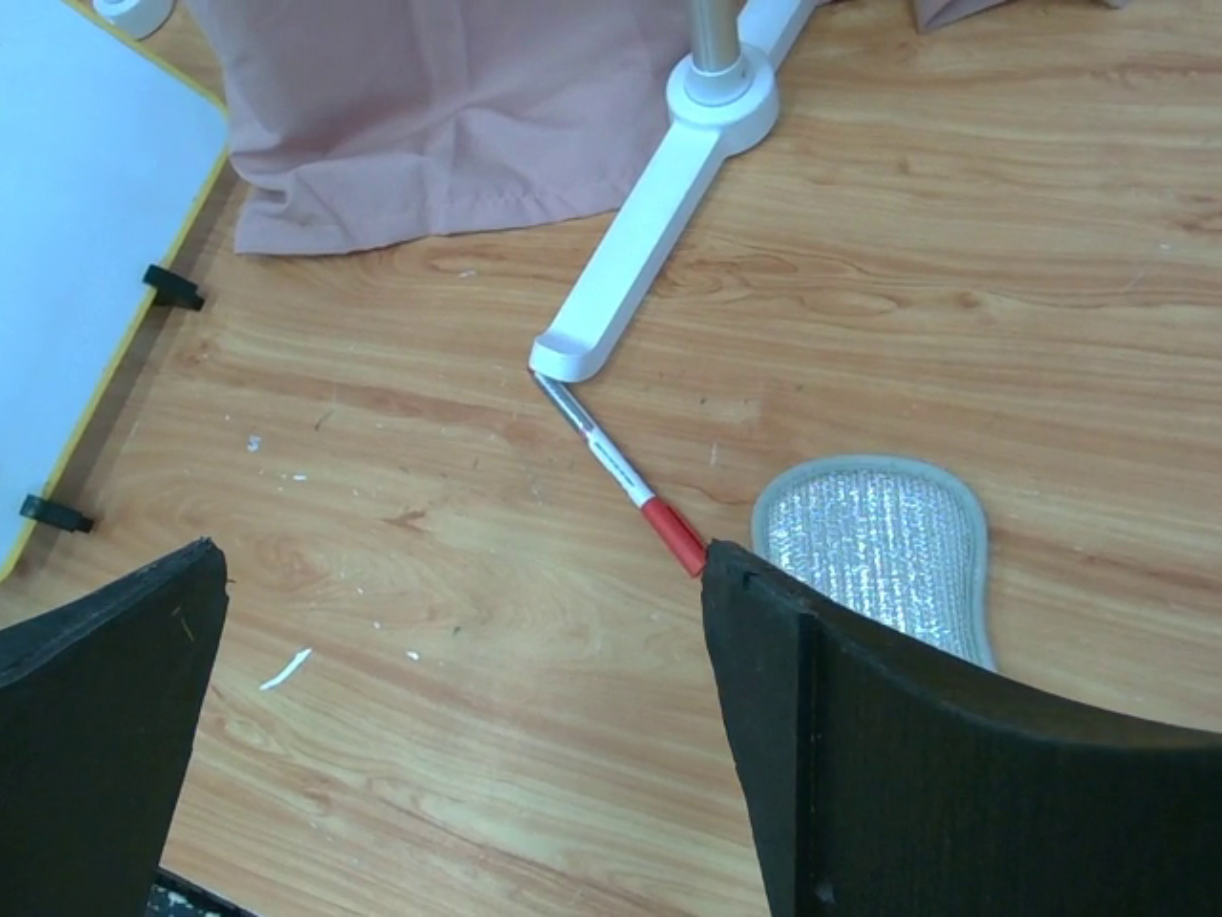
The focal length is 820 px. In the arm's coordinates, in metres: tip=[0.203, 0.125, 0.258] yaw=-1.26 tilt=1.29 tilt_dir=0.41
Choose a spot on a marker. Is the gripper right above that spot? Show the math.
Marker: pixel (667, 524)
Going straight down, the gripper lands at: (649, 706)
Offset right in the picture ≈ 0.015 m
Offset up in the picture ≈ 0.080 m
Picture right, in the arm's axes = (cos(yaw), sin(yaw)) = (cos(-1.26), sin(-1.26)) = (0.306, -0.952)
Picture up, in the arm's axes = (-sin(yaw), cos(yaw)) = (0.952, 0.306)
Move = offset right × picture right + offset up × picture up = 0.015 × (0.306, -0.952) + 0.080 × (0.952, 0.306) = (0.081, 0.010) m
Goal = tip + move = (0.203, 0.125) + (0.081, 0.010) = (0.284, 0.135) m
Distance to move = √(0.081² + 0.010²) = 0.082 m
Lined up (within 0.02 m)? 0.082 ≥ 0.02, so no
